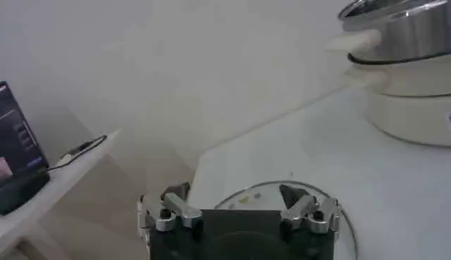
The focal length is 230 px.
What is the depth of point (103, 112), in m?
0.74
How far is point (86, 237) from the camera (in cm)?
99.9
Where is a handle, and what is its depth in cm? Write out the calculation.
Position in the image: (357, 42)
Opposite edges: (326, 45), (380, 38)
Span in the image = sqrt((380 - 326)^2 + (45 - 38)^2) = 54 px
Actual span ≈ 8.3 cm
Distance = focal length * actual span / span in the image = 230 * 8.3 / 54 = 35.4 cm
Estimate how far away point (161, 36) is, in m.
0.64
